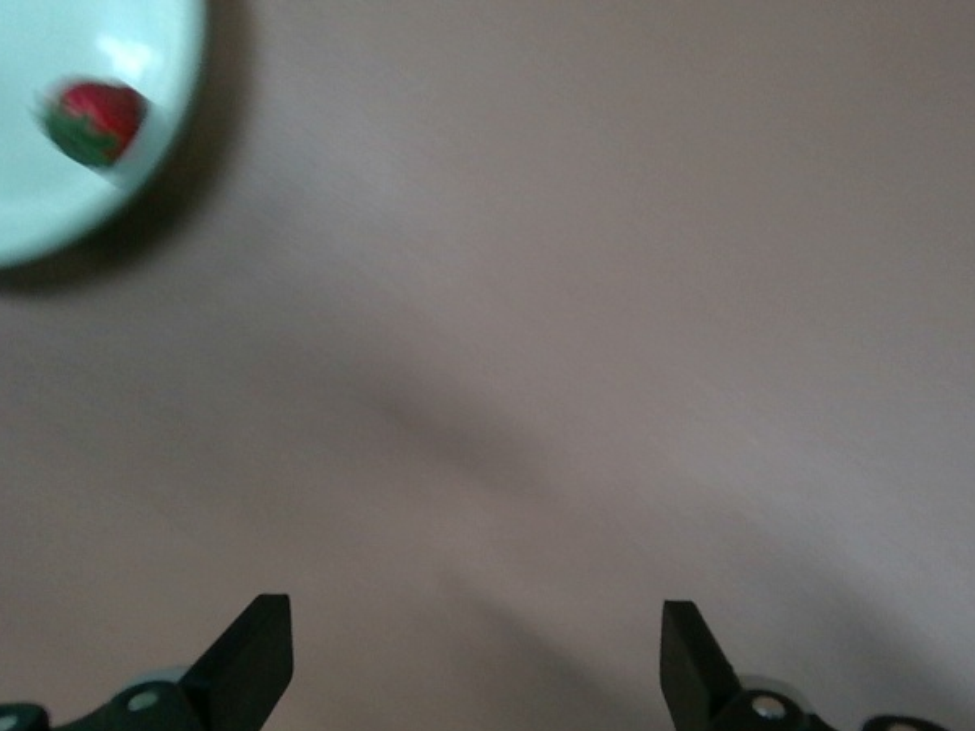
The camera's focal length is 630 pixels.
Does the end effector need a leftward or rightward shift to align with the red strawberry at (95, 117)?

Should be left.

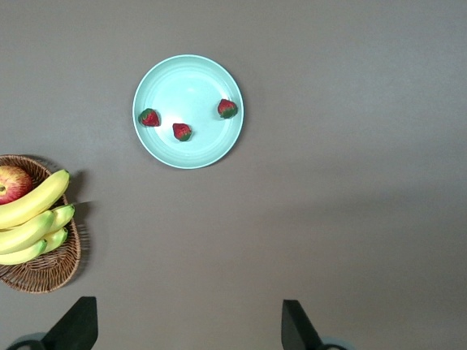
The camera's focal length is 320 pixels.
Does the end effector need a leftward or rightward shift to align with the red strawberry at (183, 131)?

Should be left.

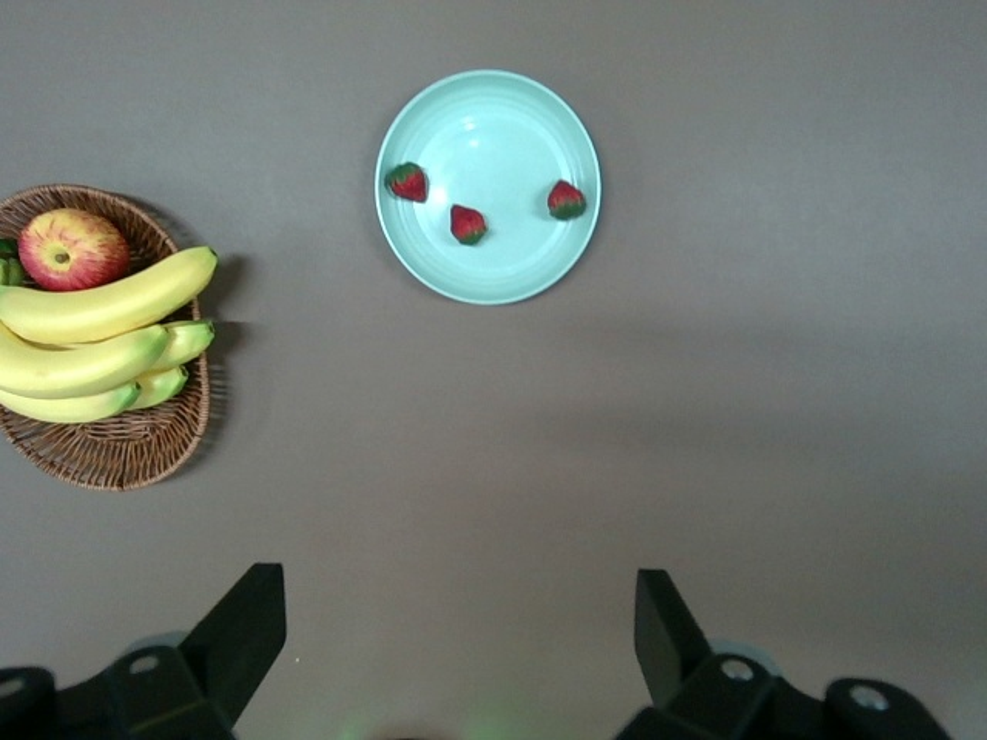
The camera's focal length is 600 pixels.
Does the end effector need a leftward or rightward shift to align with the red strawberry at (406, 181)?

Should be left.

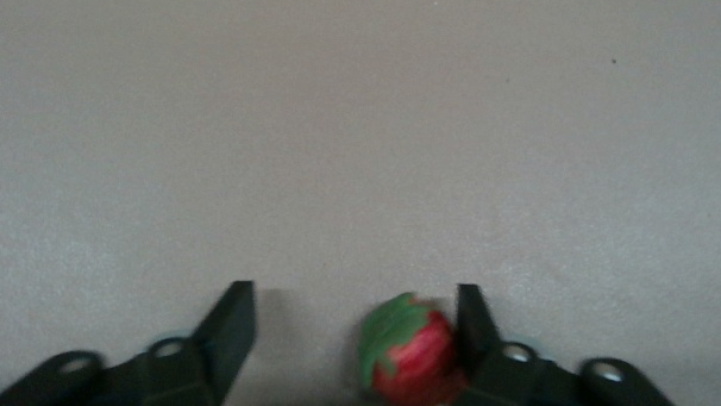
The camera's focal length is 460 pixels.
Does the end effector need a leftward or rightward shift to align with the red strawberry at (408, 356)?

Should be right.

